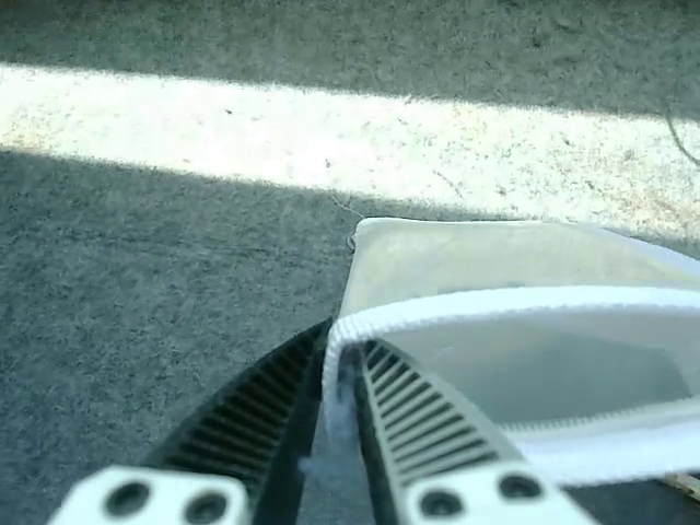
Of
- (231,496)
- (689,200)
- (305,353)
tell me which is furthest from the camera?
(689,200)

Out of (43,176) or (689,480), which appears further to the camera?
(43,176)

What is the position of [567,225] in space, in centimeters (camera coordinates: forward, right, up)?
(30.2, 13.3, 2.2)

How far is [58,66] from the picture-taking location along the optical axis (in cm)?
32.4

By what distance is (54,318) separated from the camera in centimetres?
30.4

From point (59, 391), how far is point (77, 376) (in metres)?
0.013

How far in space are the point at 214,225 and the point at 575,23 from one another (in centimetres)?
26.4

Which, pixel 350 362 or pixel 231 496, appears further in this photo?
pixel 350 362

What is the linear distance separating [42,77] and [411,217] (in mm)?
257

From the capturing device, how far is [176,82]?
0.320 metres

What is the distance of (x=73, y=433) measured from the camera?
295mm

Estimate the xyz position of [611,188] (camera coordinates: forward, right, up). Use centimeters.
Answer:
(30.6, 16.2, 4.5)

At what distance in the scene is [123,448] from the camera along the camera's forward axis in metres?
0.293

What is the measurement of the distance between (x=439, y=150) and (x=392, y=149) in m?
0.029

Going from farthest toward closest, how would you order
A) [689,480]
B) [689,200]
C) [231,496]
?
1. [689,200]
2. [689,480]
3. [231,496]

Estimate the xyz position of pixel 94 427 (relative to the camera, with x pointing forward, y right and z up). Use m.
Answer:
(0.295, -0.151, -0.098)

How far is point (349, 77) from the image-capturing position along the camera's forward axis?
31.8cm

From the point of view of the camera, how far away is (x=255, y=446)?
9.0 cm

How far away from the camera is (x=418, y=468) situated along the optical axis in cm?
8.3

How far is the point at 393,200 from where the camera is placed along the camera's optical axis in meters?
0.308

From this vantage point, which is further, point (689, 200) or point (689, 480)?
point (689, 200)

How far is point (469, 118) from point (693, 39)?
15.5 centimetres

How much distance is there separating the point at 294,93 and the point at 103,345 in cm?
19.6
